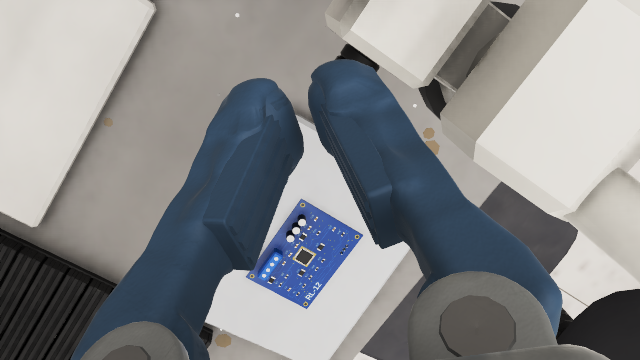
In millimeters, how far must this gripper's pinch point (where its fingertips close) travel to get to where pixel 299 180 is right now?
394

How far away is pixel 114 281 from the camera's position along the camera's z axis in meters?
0.558

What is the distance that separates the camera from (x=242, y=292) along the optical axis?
1.829 feet

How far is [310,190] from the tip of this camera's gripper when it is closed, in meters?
0.399

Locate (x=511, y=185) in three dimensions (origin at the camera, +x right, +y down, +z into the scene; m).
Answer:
(0.090, 0.003, 0.238)

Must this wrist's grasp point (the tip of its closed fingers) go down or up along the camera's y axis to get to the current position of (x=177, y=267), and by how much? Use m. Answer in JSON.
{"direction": "down", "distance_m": 0.033}

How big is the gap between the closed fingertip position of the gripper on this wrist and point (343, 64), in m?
0.018

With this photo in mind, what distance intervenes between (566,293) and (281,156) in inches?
64.62

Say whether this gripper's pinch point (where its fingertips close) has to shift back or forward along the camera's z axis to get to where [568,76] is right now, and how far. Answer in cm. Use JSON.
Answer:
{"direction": "forward", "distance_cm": 9.8}

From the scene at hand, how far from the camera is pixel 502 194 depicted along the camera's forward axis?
812 millimetres

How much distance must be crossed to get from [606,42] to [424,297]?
0.196 m

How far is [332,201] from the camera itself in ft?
1.727

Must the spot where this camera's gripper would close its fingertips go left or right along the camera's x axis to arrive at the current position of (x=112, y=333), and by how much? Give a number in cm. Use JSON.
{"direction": "left", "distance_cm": 2.9}

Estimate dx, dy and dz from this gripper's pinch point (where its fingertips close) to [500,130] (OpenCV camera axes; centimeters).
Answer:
(8.5, -0.5, 10.7)

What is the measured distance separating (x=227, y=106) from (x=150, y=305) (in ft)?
0.152

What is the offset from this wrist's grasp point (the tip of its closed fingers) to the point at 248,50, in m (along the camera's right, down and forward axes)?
(-0.065, -0.106, 0.358)

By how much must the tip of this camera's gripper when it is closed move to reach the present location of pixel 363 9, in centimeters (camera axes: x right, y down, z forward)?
(2.5, -6.8, 13.3)

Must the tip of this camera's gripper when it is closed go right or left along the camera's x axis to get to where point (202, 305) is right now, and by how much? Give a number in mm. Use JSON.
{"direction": "left", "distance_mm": 18}

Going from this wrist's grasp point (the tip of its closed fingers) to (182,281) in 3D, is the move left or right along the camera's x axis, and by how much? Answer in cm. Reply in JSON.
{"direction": "left", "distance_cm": 2.0}

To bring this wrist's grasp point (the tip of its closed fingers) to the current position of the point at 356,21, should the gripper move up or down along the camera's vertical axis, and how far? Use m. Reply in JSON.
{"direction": "up", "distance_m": 0.063}
